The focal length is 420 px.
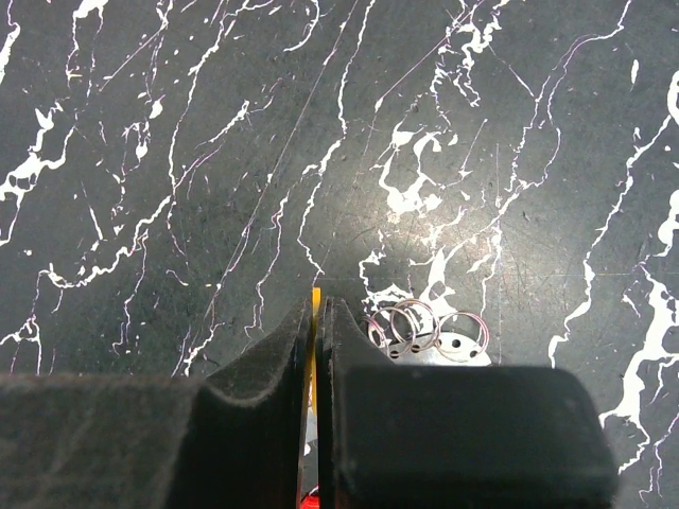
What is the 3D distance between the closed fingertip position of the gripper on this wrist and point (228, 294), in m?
0.073

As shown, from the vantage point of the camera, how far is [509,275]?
192mm

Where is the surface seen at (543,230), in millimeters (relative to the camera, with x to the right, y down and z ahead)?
(93, -13, 190)

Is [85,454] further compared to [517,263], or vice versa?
[517,263]

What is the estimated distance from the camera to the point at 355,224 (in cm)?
19.9

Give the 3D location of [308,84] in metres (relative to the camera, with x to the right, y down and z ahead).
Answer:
(-0.016, -0.085, 0.202)

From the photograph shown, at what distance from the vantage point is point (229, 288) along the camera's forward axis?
206 mm

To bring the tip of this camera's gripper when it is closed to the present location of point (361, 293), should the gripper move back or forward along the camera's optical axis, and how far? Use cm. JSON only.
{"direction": "forward", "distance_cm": 5.0}

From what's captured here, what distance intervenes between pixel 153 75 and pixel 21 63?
2.93 inches

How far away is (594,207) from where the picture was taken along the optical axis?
18.8cm

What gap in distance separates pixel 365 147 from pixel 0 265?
0.202 m

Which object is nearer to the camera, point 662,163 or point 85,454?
point 85,454

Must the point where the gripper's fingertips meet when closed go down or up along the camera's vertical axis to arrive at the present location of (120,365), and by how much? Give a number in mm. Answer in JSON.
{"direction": "down", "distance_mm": 38}

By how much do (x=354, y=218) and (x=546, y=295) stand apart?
9.5cm

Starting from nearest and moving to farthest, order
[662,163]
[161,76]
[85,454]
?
[85,454]
[662,163]
[161,76]

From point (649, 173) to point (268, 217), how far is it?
0.577ft

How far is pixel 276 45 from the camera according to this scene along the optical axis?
204 mm

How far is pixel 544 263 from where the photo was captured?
190 mm

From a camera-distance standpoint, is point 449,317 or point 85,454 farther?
point 449,317

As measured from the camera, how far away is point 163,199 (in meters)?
0.210

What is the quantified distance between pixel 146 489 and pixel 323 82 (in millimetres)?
201

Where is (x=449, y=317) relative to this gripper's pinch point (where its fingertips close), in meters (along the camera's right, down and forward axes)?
(0.059, 0.011, 0.045)

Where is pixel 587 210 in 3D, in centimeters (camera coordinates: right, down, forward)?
(11.2, -2.2, 18.8)

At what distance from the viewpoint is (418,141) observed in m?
0.197

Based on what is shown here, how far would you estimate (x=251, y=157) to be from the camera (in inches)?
8.07

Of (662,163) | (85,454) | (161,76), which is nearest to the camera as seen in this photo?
(85,454)

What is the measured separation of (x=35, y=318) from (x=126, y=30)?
0.157m
